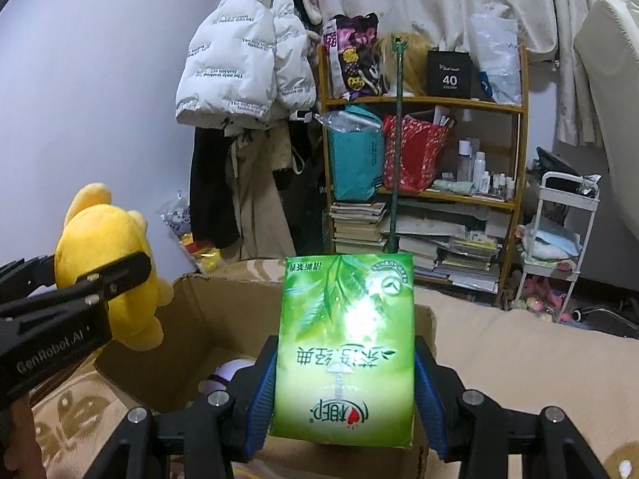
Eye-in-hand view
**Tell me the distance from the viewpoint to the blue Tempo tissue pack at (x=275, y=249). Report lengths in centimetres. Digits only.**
Not found

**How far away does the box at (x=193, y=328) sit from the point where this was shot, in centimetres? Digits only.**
28.5

